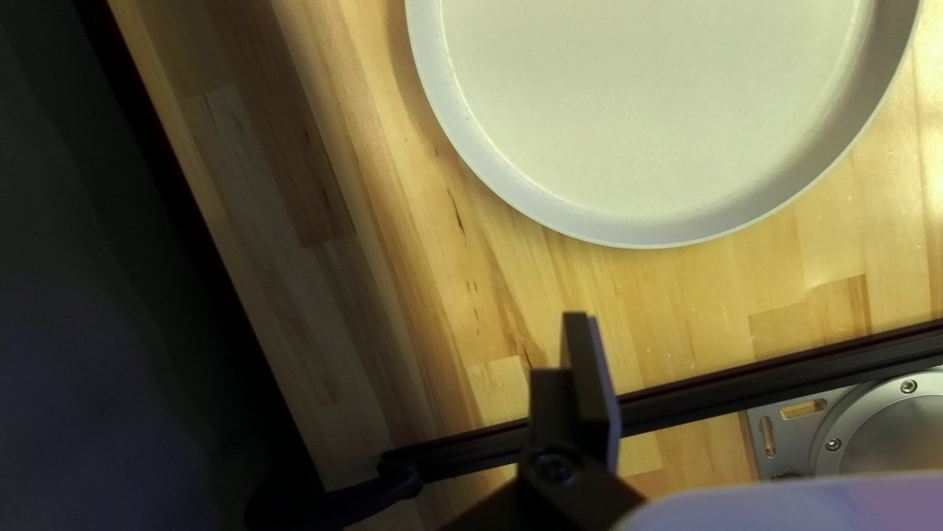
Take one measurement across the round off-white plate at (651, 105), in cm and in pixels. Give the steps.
True size: about 22.3 cm
Opposite edges: (436, 115), (872, 115)
Size in the image = 872 - 436 = 436 px
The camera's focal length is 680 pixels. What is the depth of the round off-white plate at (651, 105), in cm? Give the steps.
Distance from the camera = focal length * true size / size in the image = 680 * 22.3 / 436 = 34.8 cm
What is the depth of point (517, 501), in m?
0.104
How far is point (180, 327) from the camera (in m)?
0.499
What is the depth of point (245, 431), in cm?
53.7
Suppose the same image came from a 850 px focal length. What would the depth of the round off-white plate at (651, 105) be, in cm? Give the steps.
Distance from the camera = focal length * true size / size in the image = 850 * 22.3 / 436 = 43.5 cm
